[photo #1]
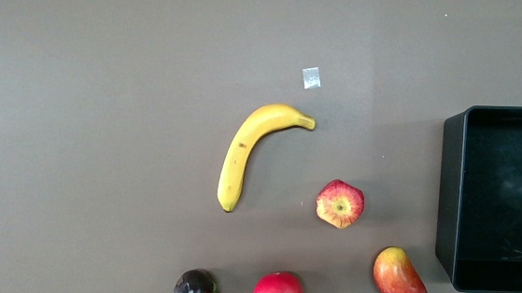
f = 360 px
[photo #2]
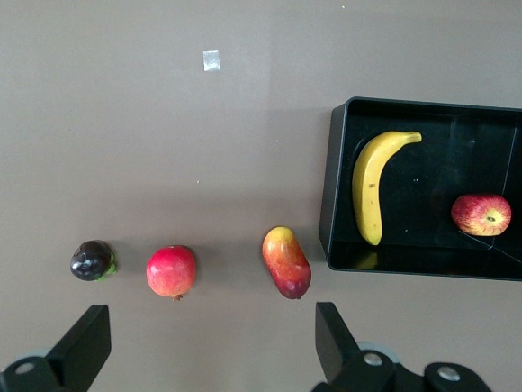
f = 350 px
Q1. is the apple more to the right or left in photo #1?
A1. right

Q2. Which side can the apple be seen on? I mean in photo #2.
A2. right

